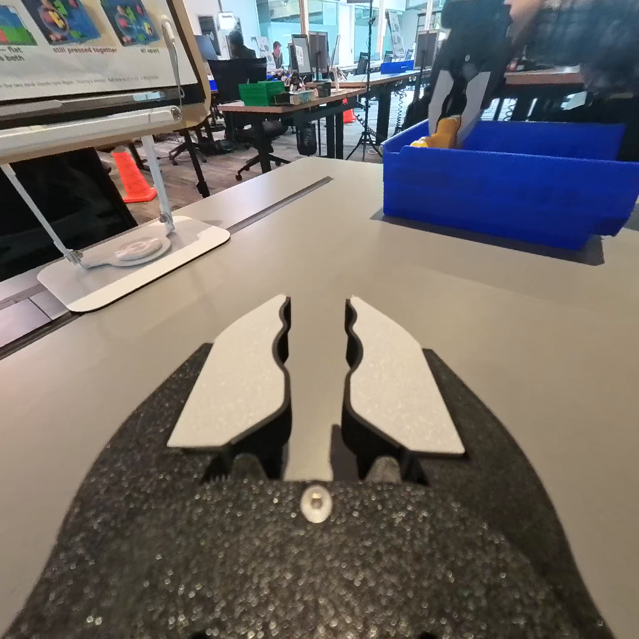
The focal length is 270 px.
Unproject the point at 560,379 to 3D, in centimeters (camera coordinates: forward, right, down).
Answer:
(21.1, 18.9, 4.7)

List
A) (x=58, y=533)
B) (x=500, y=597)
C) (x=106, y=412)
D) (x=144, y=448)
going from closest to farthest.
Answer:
(x=500, y=597)
(x=144, y=448)
(x=58, y=533)
(x=106, y=412)

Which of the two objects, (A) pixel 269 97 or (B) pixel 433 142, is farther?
(A) pixel 269 97

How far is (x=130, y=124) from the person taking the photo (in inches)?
11.27

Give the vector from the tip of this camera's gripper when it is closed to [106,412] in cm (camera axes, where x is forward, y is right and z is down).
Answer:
(6.8, -16.7, 8.3)

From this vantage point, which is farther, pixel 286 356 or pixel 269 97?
pixel 269 97

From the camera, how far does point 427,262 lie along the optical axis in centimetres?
33.9

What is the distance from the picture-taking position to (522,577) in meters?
0.042

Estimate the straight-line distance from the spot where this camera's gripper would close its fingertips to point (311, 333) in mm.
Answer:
120

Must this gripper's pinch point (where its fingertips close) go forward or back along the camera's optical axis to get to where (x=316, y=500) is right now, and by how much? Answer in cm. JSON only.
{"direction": "back", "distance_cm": 9.2}

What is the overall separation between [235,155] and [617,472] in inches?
185.26

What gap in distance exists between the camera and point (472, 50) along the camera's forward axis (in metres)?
0.365

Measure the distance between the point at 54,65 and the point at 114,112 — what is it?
0.050 metres

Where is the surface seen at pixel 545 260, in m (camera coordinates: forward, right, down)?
(0.328, 0.277, -0.072)

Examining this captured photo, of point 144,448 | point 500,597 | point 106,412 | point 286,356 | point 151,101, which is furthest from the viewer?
point 151,101

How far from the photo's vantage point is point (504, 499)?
54mm

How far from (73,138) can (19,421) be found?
264 millimetres

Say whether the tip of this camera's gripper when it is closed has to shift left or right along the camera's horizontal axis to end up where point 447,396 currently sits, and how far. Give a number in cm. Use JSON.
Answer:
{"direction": "right", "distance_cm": 3.7}

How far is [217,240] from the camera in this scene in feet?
1.337

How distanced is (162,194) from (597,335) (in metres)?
0.548

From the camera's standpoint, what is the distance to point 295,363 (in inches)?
9.31

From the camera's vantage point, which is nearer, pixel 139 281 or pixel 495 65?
pixel 139 281

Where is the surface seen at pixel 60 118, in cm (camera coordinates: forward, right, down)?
(25.9, -25.0, -19.4)

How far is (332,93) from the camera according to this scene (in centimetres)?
239.7

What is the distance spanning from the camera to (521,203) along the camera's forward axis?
13.14 inches

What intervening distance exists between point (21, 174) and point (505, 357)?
125.2cm

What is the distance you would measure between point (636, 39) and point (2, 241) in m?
1.453
